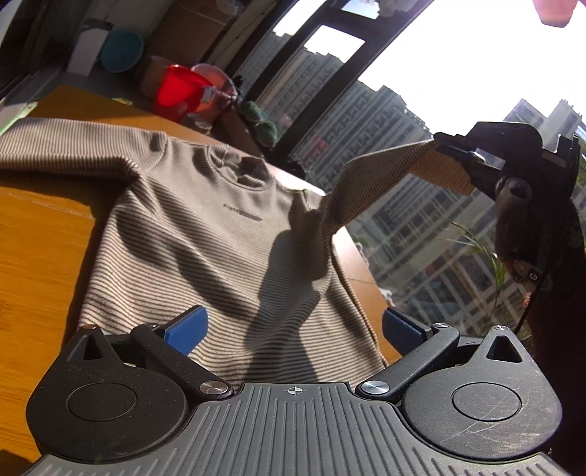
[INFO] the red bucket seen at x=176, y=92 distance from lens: 134.4 cm.
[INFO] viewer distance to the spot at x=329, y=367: 25.1 cm.
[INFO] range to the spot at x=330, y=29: 144.9 cm.
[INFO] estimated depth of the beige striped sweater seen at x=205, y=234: 26.2 cm.
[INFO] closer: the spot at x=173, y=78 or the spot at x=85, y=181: The spot at x=85, y=181.
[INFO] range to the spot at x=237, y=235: 30.1 cm.
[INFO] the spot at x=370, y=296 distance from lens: 43.1 cm.
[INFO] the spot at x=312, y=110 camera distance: 139.2 cm.
